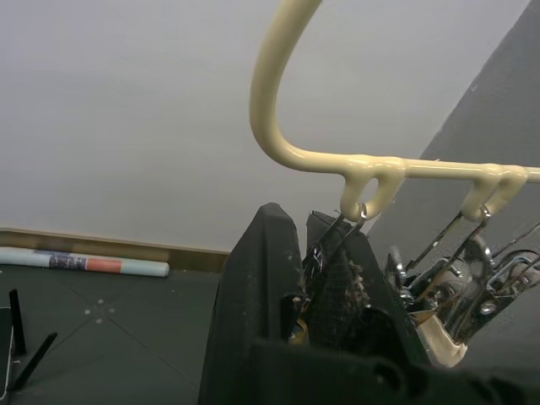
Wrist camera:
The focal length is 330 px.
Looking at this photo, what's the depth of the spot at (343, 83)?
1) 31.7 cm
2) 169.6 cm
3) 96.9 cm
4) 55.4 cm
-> 4)
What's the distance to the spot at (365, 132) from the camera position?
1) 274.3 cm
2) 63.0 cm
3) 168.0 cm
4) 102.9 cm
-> 2)
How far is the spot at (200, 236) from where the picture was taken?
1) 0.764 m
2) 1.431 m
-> 1)
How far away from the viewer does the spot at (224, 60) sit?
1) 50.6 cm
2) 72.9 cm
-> 1)
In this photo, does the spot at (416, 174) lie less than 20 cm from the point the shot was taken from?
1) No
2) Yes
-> 2)
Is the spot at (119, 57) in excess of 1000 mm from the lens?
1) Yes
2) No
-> 2)
